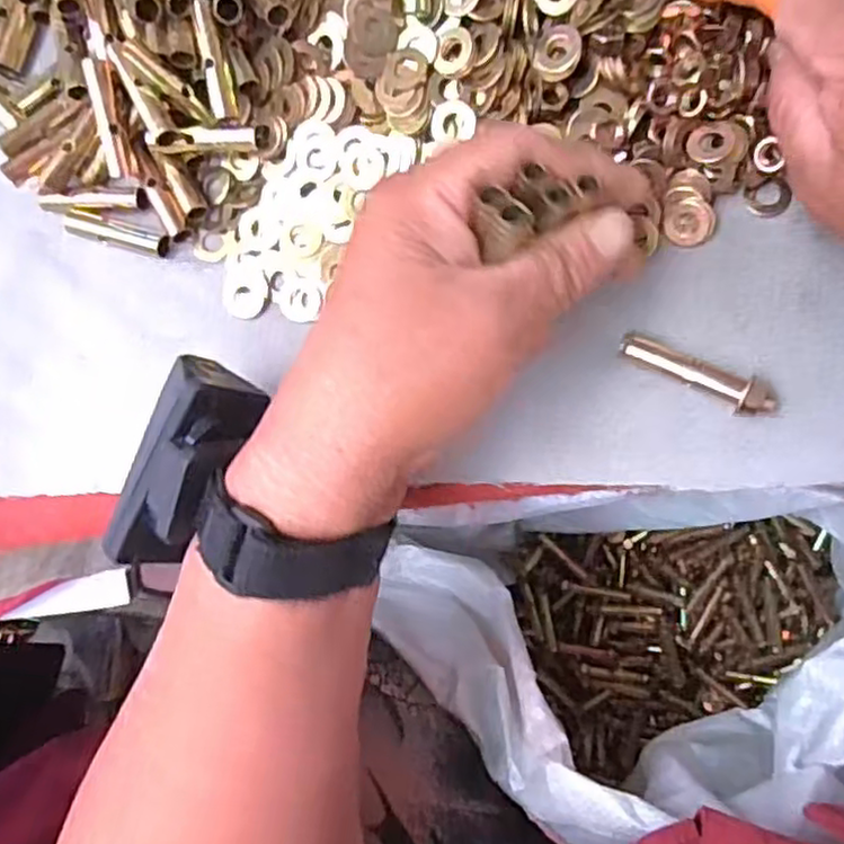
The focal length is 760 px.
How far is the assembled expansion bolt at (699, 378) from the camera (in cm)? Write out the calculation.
Edge pixels: (619, 349), (778, 405)
Actual size: about 6.0 cm
Size in the image = sqrt((778 - 619)^2 + (405 - 349)^2) = 169 px
Depth = focal length * actual size / size in the image = 760 * 6.0 / 169 = 27.0 cm
